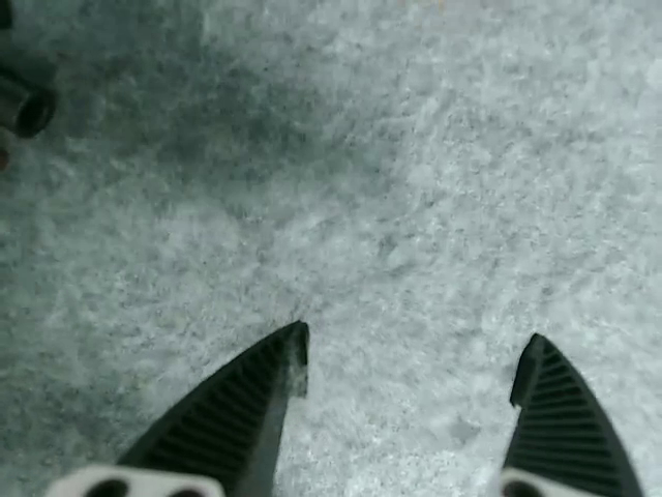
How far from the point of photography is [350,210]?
0.179 meters

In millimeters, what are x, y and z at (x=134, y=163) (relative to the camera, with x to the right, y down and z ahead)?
(-77, -32, 174)

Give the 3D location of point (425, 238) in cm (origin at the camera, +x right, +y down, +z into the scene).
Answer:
(3.2, -0.4, 18.2)

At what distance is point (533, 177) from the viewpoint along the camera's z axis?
180mm

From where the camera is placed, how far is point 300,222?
0.179m

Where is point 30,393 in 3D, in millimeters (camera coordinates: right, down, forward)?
(-125, 58, 186)

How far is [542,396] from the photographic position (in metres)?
0.098

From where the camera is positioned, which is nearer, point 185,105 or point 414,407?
point 185,105

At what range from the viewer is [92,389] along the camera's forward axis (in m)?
0.187

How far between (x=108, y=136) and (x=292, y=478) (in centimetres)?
15.4

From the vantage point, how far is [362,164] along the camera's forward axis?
177mm

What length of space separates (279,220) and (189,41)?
0.071m

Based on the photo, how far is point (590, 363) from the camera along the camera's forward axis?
7.58 inches

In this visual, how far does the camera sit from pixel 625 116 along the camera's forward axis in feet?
0.583

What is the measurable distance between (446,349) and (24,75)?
0.189 m

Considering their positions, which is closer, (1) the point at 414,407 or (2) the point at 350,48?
(2) the point at 350,48

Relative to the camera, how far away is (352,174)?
0.177 meters

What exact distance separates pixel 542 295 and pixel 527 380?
9.1 cm

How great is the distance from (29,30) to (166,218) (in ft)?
0.267

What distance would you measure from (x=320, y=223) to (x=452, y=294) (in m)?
0.060
